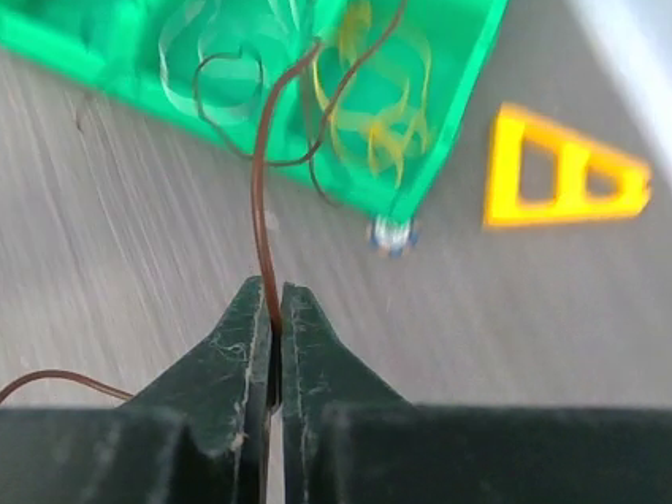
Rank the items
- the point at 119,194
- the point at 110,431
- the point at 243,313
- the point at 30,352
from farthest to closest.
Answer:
the point at 119,194 → the point at 30,352 → the point at 243,313 → the point at 110,431

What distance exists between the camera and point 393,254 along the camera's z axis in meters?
0.532

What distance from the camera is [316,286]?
1.700 ft

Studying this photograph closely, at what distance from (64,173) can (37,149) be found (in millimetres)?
30

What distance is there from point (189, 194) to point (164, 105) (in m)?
0.070

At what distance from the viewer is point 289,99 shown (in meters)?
0.478

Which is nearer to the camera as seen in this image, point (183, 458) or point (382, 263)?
point (183, 458)

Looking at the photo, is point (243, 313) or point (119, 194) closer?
point (243, 313)

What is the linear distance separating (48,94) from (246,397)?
0.515m

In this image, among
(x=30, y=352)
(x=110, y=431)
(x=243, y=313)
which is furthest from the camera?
(x=30, y=352)

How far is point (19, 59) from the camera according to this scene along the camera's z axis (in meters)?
0.534

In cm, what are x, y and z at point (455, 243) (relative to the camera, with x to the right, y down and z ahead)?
(9.2, -0.7, 54.2)

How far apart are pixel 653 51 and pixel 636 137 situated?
7.9cm

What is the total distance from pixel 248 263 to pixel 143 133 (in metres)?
0.135

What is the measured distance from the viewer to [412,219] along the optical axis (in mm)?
542

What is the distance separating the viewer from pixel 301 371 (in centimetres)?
9.5

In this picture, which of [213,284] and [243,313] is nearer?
[243,313]

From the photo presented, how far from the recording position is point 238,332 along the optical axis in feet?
0.362

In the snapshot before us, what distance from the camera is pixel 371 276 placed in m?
0.526

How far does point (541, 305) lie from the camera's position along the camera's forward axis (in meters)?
0.538

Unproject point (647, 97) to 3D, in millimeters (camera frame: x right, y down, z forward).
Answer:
(268, -134, 602)

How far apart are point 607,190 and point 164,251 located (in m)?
0.356

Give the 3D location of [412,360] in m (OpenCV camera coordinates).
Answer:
(0.056, 0.079, 0.514)
